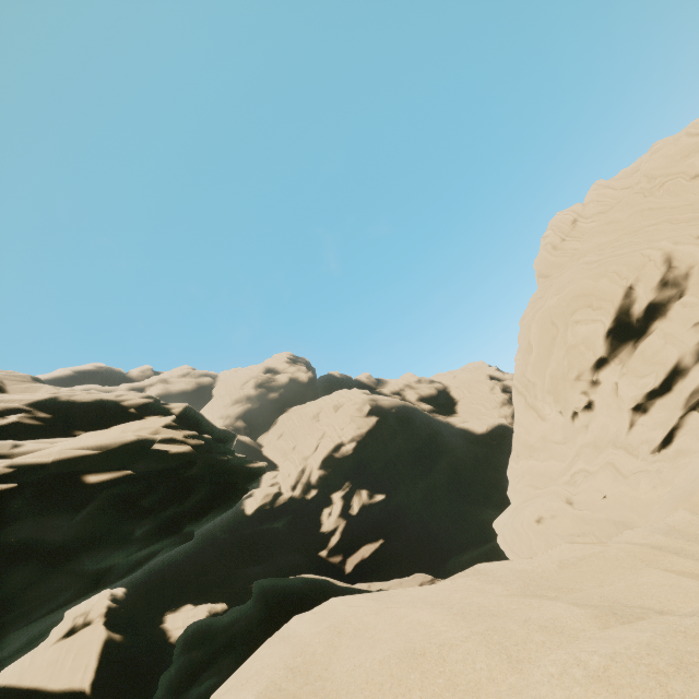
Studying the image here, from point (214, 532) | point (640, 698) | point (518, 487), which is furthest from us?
point (214, 532)

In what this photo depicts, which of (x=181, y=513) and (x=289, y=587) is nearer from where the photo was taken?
(x=181, y=513)

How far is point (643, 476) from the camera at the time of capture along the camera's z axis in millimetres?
24406

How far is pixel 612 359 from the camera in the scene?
89.5ft

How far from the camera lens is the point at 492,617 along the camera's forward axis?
199 cm

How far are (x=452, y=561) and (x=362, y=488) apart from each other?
698 inches

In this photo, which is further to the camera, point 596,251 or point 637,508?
point 596,251

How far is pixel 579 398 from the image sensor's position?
29.3 metres

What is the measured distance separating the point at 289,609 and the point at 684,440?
2744 centimetres

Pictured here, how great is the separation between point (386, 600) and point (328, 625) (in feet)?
1.82

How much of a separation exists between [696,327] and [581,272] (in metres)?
9.05

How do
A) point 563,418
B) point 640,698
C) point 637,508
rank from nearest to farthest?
1. point 640,698
2. point 637,508
3. point 563,418

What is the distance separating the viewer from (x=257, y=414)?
75438 millimetres

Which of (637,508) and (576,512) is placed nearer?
(637,508)

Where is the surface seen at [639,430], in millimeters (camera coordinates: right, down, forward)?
(21714, 6093, 26172)

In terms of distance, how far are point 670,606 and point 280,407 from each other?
7999cm

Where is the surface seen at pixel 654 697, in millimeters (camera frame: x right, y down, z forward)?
(1022, 1164, 1170)

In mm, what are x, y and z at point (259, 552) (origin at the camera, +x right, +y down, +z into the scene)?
(-12407, 27897, 48125)

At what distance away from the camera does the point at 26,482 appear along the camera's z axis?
803cm

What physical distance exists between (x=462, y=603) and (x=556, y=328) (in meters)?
34.8

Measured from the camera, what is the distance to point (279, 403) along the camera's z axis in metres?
79.9

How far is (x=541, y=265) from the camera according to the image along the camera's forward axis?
42.3 meters

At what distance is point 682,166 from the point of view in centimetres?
3388
